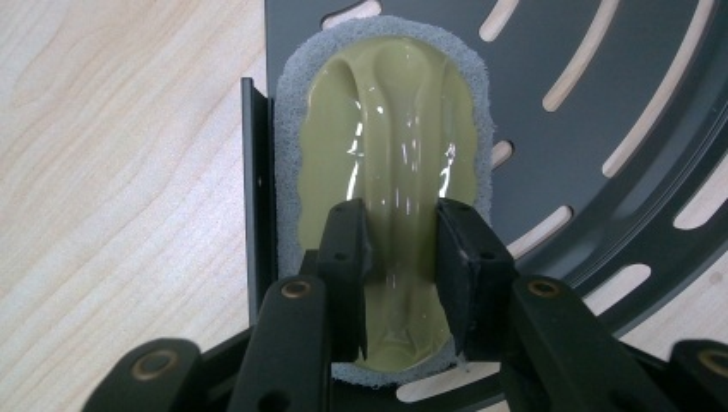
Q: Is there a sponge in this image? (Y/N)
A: Y
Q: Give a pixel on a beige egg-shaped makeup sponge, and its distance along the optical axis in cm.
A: I can't see the beige egg-shaped makeup sponge here.
